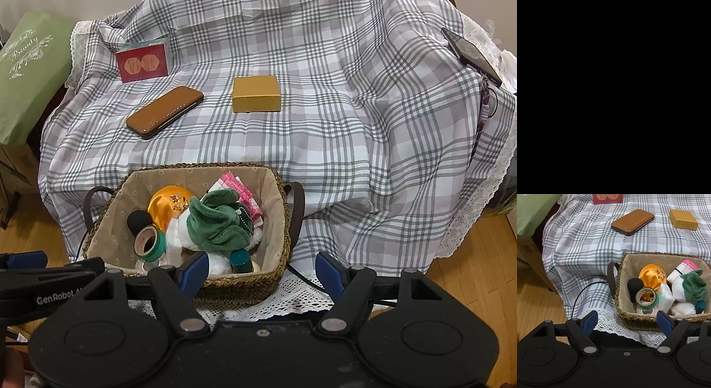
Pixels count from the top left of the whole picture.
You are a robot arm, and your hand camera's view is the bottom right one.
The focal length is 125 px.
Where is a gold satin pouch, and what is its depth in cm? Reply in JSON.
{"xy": [651, 275], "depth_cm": 29.3}
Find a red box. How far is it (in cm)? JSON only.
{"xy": [607, 194], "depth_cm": 43.9}
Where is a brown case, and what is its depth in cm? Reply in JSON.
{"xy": [632, 222], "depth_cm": 35.5}
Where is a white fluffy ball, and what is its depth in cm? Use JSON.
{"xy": [682, 308], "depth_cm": 24.4}
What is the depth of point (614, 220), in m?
0.376
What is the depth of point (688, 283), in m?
0.221
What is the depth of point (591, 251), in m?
0.324
